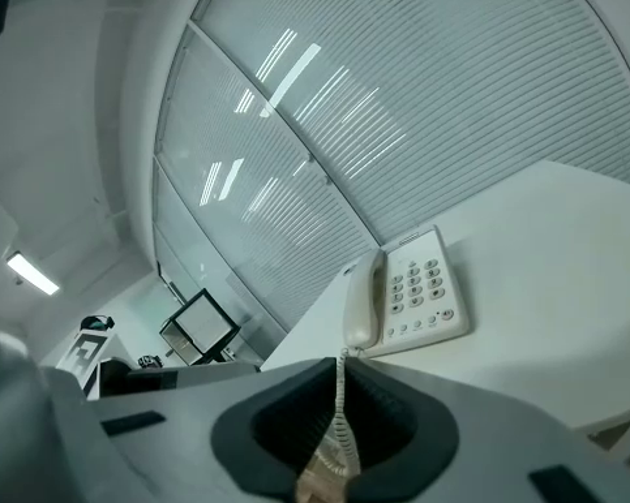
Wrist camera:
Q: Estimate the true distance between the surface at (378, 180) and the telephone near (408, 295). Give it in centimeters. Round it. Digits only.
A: 50
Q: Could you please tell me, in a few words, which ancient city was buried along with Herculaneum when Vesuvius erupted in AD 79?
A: Pompeii
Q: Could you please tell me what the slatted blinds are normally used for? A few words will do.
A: Blocking light and giving privacy
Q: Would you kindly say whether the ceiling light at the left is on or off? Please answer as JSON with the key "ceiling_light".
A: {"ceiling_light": "on"}
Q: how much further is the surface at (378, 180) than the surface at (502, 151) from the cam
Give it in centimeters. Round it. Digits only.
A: 26
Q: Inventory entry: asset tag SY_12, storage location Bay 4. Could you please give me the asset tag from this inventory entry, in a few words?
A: SY_12
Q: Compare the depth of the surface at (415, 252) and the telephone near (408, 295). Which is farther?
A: surface at (415, 252)
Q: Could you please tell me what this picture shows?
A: A white corded telephone sits on a white table beside a glass partition, seen at a tilt past a dark and grey gripper in the foreground.
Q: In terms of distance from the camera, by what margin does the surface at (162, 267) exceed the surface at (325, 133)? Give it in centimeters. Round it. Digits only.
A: 252
